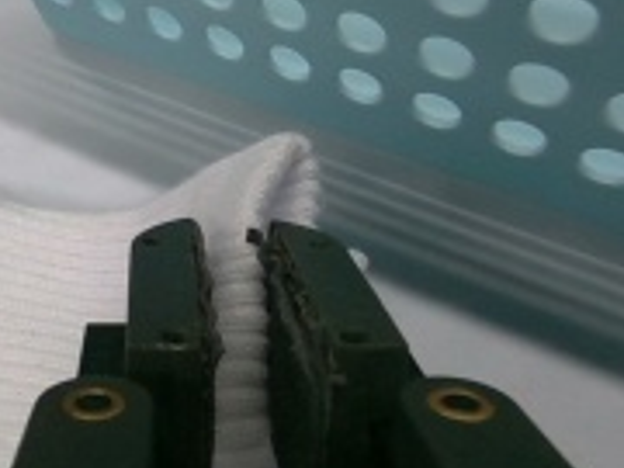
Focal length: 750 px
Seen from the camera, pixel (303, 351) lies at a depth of 0.084 meters.
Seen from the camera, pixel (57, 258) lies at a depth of 0.138 meters.
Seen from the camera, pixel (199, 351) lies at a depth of 0.076 meters.
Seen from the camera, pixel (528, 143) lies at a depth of 0.142 meters.
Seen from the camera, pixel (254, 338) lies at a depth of 0.095 meters.
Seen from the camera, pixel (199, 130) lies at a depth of 0.173 meters.
